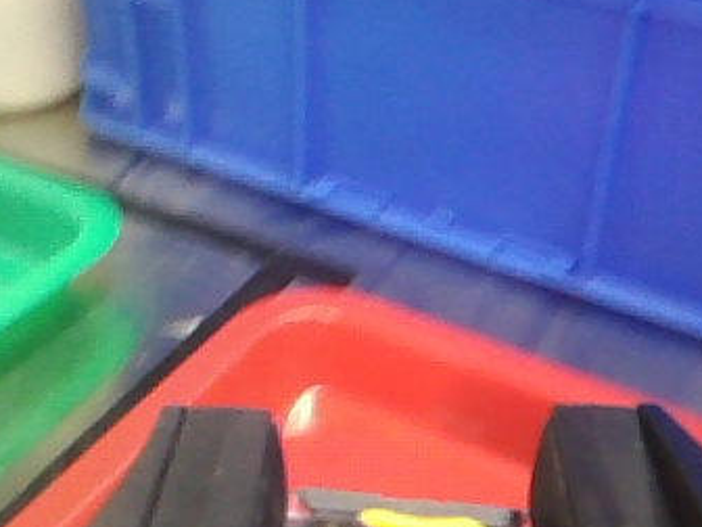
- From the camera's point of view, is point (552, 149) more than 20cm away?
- yes
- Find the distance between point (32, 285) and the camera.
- It's roughly 37.6cm from the lens.
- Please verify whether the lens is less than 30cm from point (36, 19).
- no
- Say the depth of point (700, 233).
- Somewhere near 38.7cm.
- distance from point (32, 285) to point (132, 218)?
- I'd say 9.9cm.
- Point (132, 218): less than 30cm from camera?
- no
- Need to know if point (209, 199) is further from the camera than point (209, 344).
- yes
